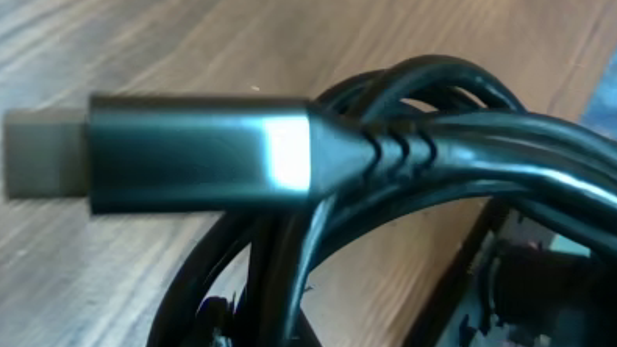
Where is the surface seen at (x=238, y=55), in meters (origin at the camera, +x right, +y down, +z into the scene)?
(-0.043, -0.071, 0.300)

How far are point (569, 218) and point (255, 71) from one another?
9.42 inches

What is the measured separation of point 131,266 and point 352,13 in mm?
226

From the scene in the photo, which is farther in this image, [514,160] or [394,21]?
[394,21]

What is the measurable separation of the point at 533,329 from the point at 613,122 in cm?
68.9

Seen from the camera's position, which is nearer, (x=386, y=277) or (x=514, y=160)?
(x=514, y=160)

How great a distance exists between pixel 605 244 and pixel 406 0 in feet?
1.092

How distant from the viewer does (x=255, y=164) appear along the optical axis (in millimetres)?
58

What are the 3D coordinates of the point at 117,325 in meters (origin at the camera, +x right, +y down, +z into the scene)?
(-0.099, 0.079, 0.258)

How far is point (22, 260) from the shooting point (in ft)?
0.747

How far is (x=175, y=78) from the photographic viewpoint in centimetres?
27.4

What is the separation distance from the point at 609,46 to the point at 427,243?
1.307 ft

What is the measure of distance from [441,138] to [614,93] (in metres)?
0.971

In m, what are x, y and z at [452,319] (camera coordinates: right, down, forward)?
(0.105, 0.108, 0.393)

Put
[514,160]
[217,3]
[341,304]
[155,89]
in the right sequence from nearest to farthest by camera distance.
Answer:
[514,160]
[155,89]
[217,3]
[341,304]

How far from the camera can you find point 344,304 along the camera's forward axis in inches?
14.15

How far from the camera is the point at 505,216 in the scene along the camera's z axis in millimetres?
445

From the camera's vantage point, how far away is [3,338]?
0.224 meters

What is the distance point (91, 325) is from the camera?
0.817ft

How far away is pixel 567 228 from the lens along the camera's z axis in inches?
3.77

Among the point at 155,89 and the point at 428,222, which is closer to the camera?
the point at 155,89

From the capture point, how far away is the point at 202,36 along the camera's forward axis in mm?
284

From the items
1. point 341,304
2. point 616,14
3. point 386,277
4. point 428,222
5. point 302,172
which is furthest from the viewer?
point 616,14
